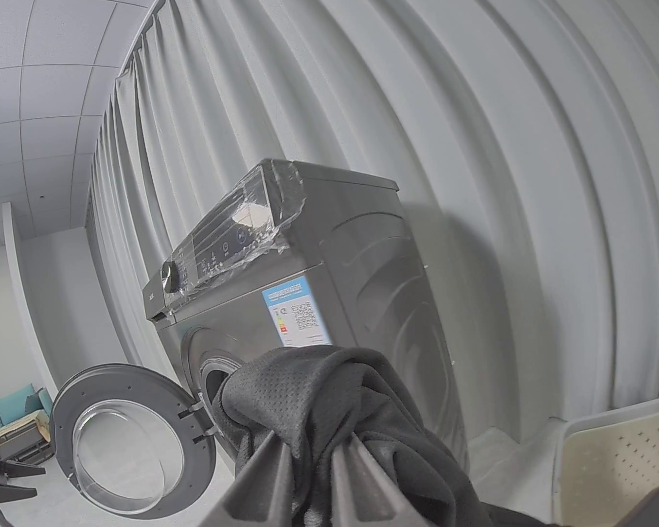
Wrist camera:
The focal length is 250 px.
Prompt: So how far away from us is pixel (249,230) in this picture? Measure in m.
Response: 0.259 meters.

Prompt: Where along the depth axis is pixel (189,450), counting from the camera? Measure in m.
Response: 0.465 meters.

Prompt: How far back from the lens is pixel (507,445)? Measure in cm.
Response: 58.2 centimeters.

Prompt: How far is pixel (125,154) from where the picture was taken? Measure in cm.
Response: 139.8 centimeters.

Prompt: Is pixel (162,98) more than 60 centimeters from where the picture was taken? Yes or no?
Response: Yes.

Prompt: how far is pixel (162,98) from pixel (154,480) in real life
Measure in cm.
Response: 181.8 centimeters.

